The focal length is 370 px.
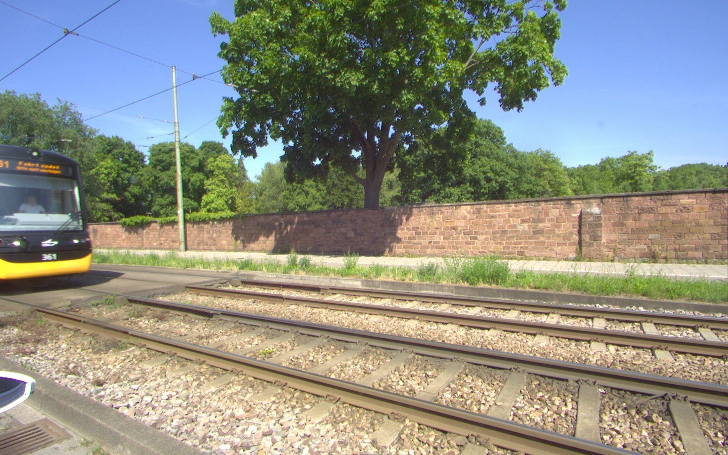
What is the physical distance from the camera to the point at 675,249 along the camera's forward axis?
10.8 metres

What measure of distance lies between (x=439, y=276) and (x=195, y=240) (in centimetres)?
1873

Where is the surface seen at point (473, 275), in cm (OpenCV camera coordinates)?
(251, 92, 859)

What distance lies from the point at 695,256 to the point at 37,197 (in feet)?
62.6

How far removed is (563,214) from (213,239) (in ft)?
60.3

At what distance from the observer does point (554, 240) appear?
40.9ft

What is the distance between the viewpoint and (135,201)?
241 feet

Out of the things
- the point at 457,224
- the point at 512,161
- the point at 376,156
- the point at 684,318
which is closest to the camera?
the point at 684,318

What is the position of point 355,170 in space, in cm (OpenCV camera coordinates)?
(-40, -259, 1568)

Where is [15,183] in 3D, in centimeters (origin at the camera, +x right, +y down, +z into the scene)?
(-922, -130, 984)

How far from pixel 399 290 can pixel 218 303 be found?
406cm

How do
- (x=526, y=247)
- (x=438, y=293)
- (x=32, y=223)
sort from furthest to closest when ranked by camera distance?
(x=526, y=247) → (x=32, y=223) → (x=438, y=293)

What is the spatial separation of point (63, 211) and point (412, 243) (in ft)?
37.8

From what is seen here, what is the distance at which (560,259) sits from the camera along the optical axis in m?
12.3

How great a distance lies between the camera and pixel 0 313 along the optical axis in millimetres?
6573

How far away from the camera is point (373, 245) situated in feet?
53.1

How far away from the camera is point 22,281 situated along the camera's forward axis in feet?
30.0

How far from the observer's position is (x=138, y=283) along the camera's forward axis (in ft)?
32.6

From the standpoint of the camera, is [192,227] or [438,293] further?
[192,227]

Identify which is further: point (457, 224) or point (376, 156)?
point (376, 156)

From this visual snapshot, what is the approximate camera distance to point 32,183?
399 inches

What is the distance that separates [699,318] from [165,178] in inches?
3486

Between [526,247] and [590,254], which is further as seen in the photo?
[526,247]
